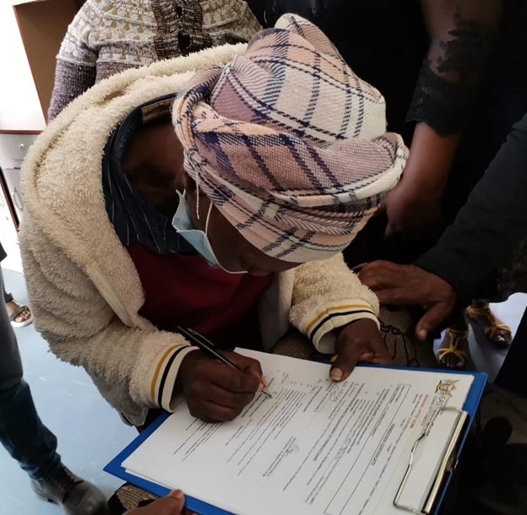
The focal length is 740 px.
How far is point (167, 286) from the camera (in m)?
1.015
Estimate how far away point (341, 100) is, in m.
0.765
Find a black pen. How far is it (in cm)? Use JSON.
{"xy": [210, 349], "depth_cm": 96.0}
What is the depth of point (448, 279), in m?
1.049
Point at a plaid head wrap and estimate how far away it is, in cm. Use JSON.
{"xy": [289, 143], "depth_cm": 74.4}
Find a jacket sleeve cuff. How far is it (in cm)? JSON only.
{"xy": [331, 321], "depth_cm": 101.7}
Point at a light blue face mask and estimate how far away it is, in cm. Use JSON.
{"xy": [195, 233], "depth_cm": 89.5}
